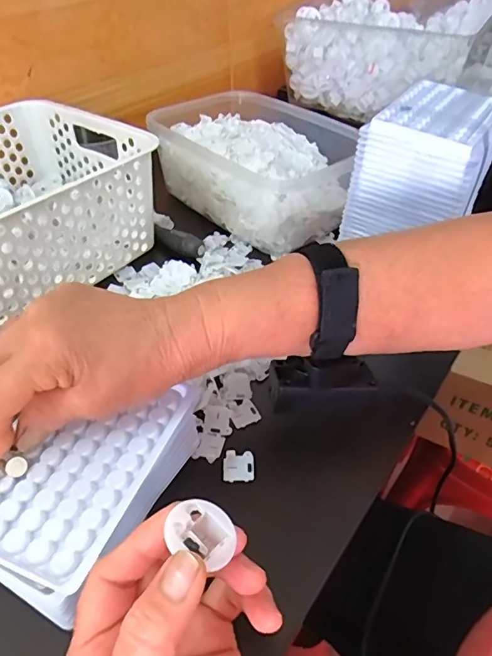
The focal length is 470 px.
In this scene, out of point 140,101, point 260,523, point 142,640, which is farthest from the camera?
point 140,101

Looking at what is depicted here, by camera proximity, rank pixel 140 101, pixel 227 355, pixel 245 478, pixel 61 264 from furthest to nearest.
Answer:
pixel 140 101 → pixel 61 264 → pixel 245 478 → pixel 227 355

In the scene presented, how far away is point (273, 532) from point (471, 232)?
0.816 feet

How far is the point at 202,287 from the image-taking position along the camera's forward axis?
10.74 inches

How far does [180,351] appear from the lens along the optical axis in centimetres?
25.1

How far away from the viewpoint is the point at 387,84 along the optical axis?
697 mm

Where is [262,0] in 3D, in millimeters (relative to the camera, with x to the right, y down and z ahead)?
(28, -549, 784)

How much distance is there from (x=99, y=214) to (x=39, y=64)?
243 millimetres

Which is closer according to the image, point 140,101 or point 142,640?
point 142,640

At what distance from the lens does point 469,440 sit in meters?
0.656

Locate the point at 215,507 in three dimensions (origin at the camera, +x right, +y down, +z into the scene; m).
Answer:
(-0.014, 0.086, 0.223)

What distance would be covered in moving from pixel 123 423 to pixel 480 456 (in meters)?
0.570

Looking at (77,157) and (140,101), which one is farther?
(140,101)

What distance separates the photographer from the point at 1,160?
0.512 metres

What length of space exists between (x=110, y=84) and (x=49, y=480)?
0.541 m

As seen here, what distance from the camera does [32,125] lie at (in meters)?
0.516

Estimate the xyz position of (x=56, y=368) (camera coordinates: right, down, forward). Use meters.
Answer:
(-0.091, 0.020, 0.226)

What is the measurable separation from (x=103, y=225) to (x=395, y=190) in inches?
10.22

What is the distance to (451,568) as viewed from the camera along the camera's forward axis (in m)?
0.482

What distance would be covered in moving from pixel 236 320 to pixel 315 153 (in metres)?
0.352

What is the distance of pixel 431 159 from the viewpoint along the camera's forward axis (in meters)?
0.370

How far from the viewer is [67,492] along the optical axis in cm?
25.7

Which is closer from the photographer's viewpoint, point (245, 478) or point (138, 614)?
point (138, 614)
